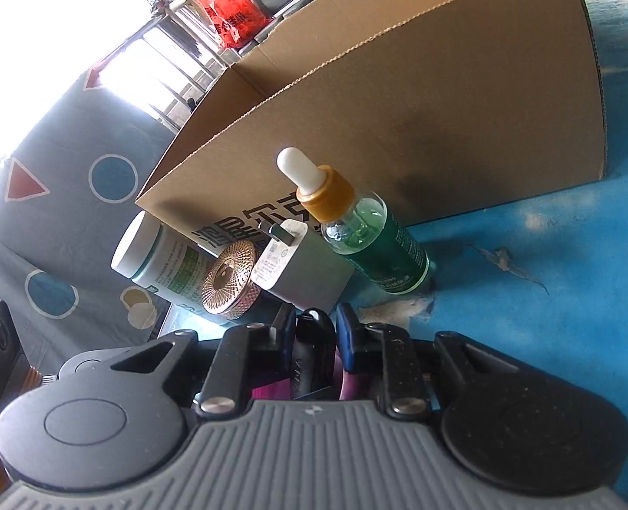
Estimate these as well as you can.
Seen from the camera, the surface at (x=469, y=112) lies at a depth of 0.120m.
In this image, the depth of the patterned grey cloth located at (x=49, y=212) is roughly 0.944m.
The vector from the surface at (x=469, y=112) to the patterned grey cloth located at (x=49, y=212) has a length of 1.375m.
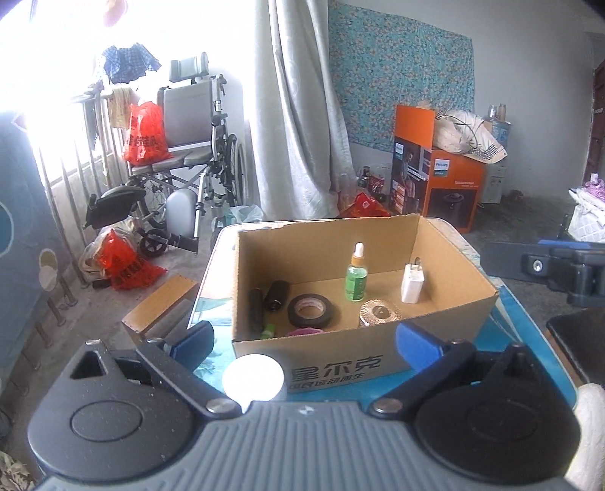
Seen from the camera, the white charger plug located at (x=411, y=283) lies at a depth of 0.427m.
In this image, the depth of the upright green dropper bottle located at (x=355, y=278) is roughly 0.430m.
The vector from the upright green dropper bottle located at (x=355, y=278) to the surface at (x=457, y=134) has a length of 1.291m.
